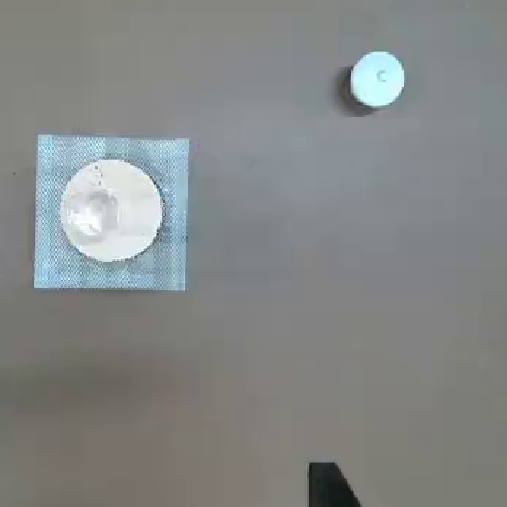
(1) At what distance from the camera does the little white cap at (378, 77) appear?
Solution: 54.3 centimeters.
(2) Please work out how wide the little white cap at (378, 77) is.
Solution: 5.2 centimeters.
